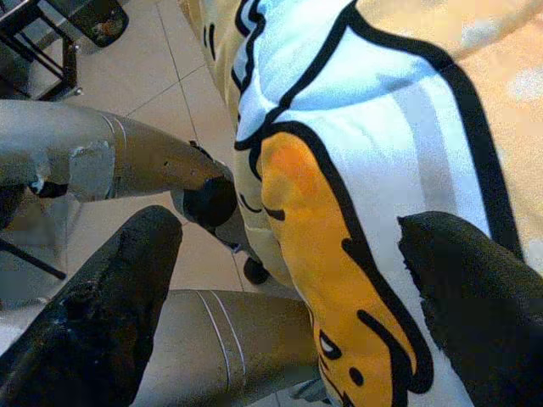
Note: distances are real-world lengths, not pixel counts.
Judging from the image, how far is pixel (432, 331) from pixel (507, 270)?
3.4 cm.
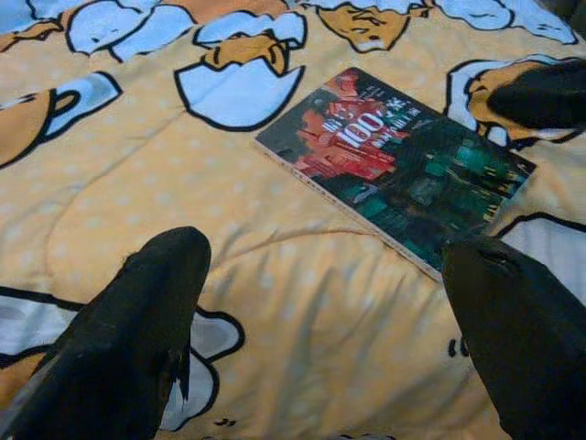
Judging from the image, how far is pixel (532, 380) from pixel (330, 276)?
19.9 cm.
